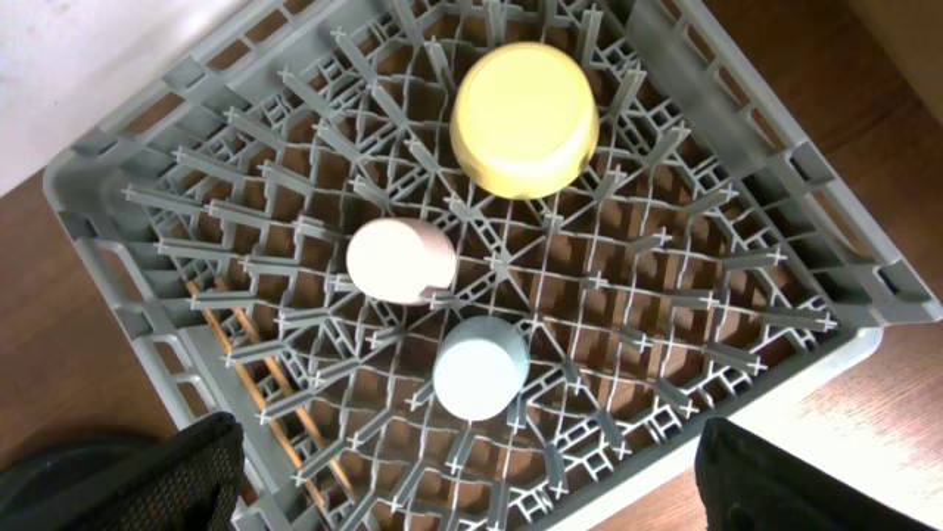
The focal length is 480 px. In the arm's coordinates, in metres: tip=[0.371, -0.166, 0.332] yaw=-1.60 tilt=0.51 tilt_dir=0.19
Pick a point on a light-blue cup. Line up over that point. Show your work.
Light-blue cup: pixel (482, 362)
Going straight down, the gripper lands at: (511, 334)
Offset right in the image ≈ -0.019 m
Offset up in the image ≈ -0.016 m
Image right, in the arm's axes = (cos(yaw), sin(yaw)) = (cos(-1.60), sin(-1.60)) = (-0.029, -1.000)
Image up, in the arm's axes = (-sin(yaw), cos(yaw)) = (1.000, -0.029)
Move = offset right × image right + offset up × image up = -0.019 × (-0.029, -1.000) + (-0.016) × (1.000, -0.029) = (-0.015, 0.019) m
Goal = tip + move = (0.371, -0.166) + (-0.015, 0.019) = (0.356, -0.147) m
Distance to move = √((-0.015)² + 0.019²) = 0.024 m
Lined up before the move (within 0.02 m)? 0.024 ≥ 0.02, so no
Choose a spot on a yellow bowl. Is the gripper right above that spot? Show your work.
Yellow bowl: pixel (525, 118)
Going straight down, the gripper lands at: (511, 334)
Offset right in the image ≈ 0.009 m
Offset up in the image ≈ 0.157 m
Image right, in the arm's axes = (cos(yaw), sin(yaw)) = (cos(-1.60), sin(-1.60)) = (-0.029, -1.000)
Image up, in the arm's axes = (-sin(yaw), cos(yaw)) = (1.000, -0.029)
Move = offset right × image right + offset up × image up = 0.009 × (-0.029, -1.000) + 0.157 × (1.000, -0.029) = (0.157, -0.014) m
Goal = tip + move = (0.371, -0.166) + (0.157, -0.014) = (0.528, -0.180) m
Distance to move = √(0.157² + (-0.014)²) = 0.158 m
Lined up (within 0.02 m)? 0.158 ≥ 0.02, so no
